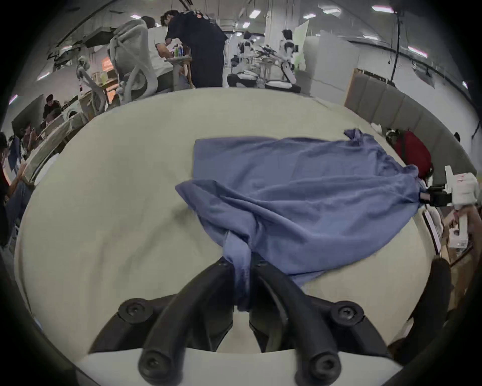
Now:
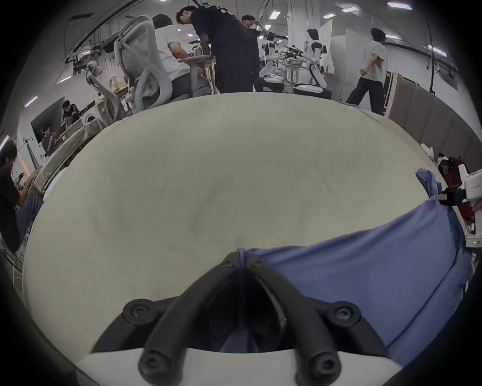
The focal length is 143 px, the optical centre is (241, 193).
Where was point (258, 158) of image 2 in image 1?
[223, 120]
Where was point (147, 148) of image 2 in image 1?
[151, 120]
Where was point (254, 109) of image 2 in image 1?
[223, 98]
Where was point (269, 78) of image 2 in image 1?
[243, 75]
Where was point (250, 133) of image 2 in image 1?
[219, 110]
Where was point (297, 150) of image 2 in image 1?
[246, 116]
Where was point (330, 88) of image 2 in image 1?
[300, 84]
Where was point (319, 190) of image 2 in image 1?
[253, 129]
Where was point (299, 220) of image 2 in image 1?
[240, 137]
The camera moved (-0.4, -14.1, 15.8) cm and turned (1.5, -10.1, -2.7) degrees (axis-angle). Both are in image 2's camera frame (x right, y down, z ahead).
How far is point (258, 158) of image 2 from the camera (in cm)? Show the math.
Match in image 1: (223, 120)
Lens distortion: too large to triangulate
Depth by eye ~ 21.0 cm
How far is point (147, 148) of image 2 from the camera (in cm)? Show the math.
Match in image 1: (151, 120)
Lens distortion: too large to triangulate
Depth by eye ~ 26.8 cm
